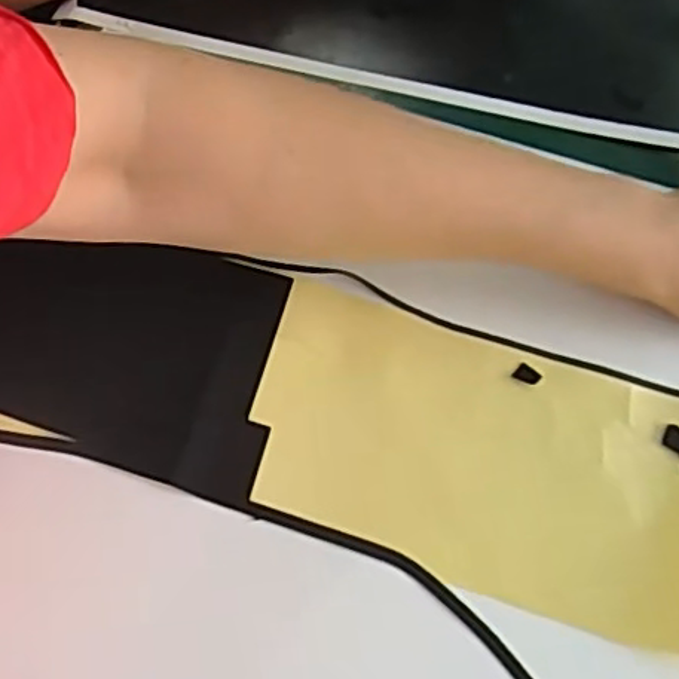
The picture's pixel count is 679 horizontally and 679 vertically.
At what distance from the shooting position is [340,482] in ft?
1.137

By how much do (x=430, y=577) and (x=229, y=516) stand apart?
7.6 cm

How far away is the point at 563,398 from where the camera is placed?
1.258ft

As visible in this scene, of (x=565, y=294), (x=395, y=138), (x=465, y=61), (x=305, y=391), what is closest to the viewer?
(x=395, y=138)

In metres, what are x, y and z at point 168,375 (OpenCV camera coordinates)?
(-0.069, 0.014, 0.345)

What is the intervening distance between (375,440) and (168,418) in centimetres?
8.3

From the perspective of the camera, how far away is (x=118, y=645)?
1.041ft

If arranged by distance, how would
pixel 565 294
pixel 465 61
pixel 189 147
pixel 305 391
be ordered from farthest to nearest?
1. pixel 465 61
2. pixel 565 294
3. pixel 305 391
4. pixel 189 147

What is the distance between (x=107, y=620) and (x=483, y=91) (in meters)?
0.323

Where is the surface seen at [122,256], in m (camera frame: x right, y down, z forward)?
(-0.092, -0.035, 0.355)

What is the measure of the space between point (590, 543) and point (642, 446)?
0.051m

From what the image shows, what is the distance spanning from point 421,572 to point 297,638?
50 mm

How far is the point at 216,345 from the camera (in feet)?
1.169

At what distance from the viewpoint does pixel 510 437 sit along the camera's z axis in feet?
1.216

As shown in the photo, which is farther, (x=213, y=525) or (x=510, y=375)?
(x=510, y=375)

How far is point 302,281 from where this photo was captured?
0.389 m

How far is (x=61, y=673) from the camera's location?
312mm

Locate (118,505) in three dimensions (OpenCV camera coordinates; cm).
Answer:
(-8.3, 6.1, 32.7)

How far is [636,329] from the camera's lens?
15.99 inches

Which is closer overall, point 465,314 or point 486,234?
point 486,234

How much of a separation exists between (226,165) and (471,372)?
0.150 metres

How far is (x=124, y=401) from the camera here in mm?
339

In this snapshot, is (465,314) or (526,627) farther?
(465,314)
